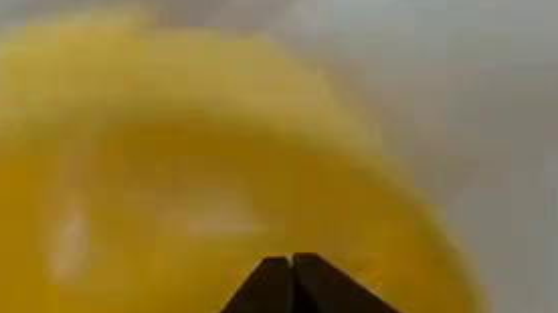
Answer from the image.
Question: I want to know how far the yellow cup @ (160, 225) is from the point at (83, 45). Use millimeters.
Answer: I get 39 millimetres.

Question: Depth to the yellow cup @ (160, 225), please. Use millimeters.
Answer: The depth is 130 millimetres.

Question: what depth is the point at (284, 241) at
Use millimeters.
Answer: About 126 millimetres.

Question: Camera distance of the point at (85, 136), in millimeters?
Answer: It's about 128 millimetres away.

Question: Is the point at (39, 285) more distant from the camera than 220 millimetres?
Answer: nope

